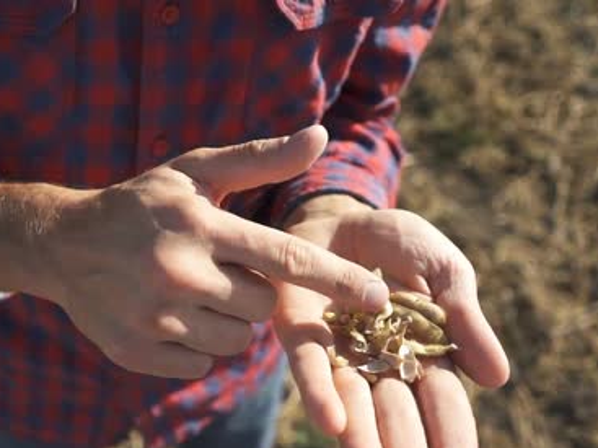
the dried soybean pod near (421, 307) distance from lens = 902 millimeters
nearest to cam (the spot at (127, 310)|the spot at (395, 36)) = The spot at (127, 310)
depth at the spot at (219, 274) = 804 millimeters
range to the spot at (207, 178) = 795 millimeters
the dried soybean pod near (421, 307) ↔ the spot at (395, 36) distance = 208 millimeters
